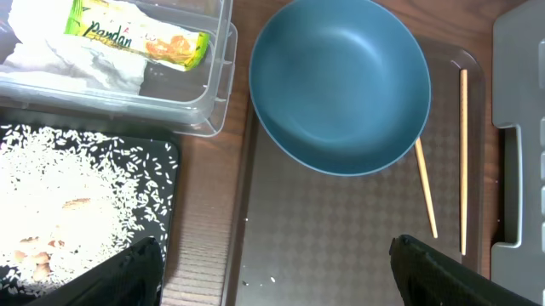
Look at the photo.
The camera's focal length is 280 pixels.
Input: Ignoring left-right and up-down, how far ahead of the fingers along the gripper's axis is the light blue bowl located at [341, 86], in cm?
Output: 27.2 cm
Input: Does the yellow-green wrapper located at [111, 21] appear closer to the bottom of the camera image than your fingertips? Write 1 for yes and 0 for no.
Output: 0
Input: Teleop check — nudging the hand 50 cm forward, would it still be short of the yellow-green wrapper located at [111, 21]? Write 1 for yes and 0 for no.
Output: 0
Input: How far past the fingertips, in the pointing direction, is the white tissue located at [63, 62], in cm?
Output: 20.9 cm
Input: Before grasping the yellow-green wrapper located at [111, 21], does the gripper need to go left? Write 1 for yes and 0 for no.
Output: 1
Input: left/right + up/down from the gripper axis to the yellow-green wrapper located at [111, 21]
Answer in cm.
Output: left: 17.1 cm, up: 7.0 cm
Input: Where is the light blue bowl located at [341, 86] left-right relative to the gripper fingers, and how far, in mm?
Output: right: 83 mm
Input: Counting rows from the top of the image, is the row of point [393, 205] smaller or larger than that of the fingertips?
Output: smaller
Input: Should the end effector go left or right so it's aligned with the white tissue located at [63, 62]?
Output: left
